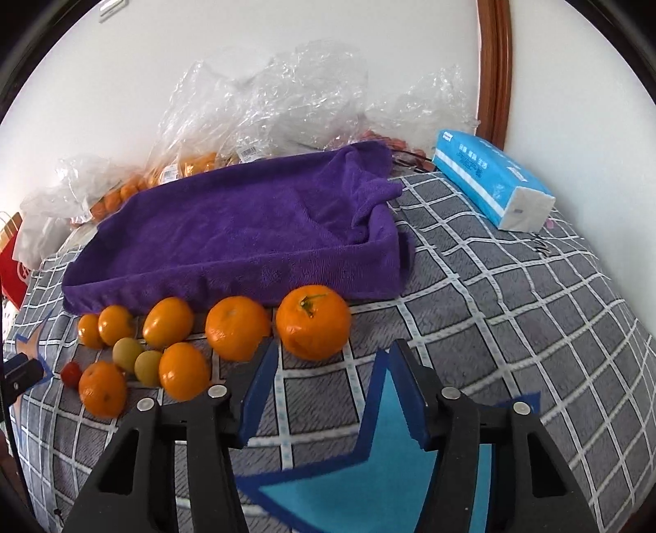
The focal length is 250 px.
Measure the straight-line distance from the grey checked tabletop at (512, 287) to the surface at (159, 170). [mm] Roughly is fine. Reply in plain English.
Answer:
Taking depth into account, the grey checked tabletop at (512, 287) and the surface at (159, 170) are 538mm apart.
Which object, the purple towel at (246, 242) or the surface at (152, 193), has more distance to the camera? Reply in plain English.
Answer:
In this photo, of the purple towel at (246, 242) and the surface at (152, 193), the more distant one is the surface at (152, 193).
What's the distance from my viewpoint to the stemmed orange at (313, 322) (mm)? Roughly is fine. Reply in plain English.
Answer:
The estimated depth of the stemmed orange at (313, 322) from the camera is 125mm.
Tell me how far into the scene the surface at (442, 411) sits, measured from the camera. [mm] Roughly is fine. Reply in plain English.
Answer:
Relative to the camera, the surface at (442, 411) sits at a depth of 63mm.
